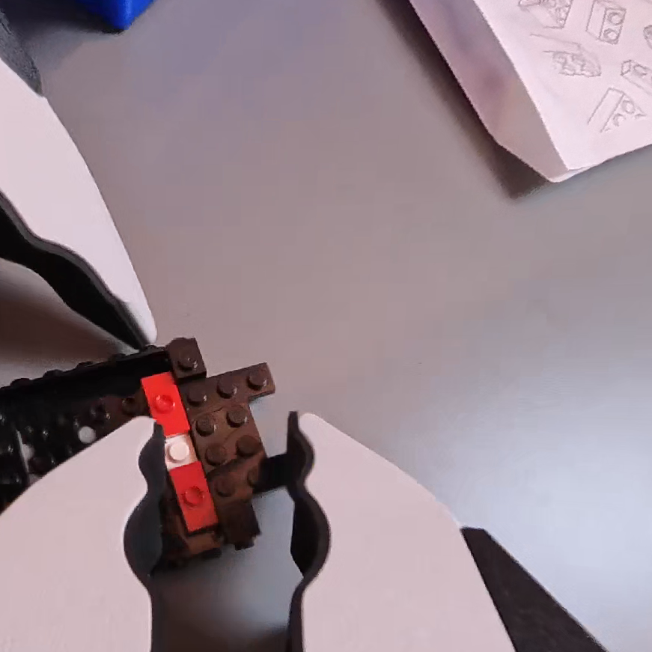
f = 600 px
1. Tell me how far into the scene the brick build at (227, 448) sits, measured from the camera. In centimetres, please.
14.1
2. Distance between the tabletop at (481, 365) and the brick build at (227, 448) please
In centimetres, please.
7.8
3. Need depth of the tabletop at (481, 365) from the camera. In centimetres, please.
18.0
4. Work out how far pixel (155, 261) is from pixel (95, 104). In centimetres, please.
5.4
5. quick q: pixel (127, 404) under 7 cm from the cam? Write 1 for yes and 0 for no.
0
6. Figure out whether pixel (123, 287) or pixel (292, 140) is nearer the camera.
pixel (123, 287)
